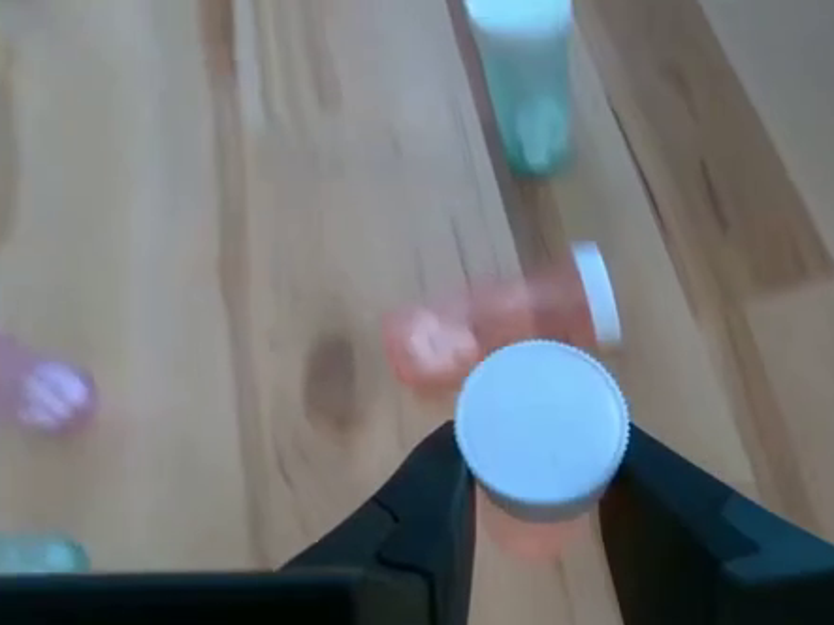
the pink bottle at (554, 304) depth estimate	0.18 metres.
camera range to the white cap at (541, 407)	0.09 metres.
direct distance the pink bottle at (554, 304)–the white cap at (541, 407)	0.10 metres.
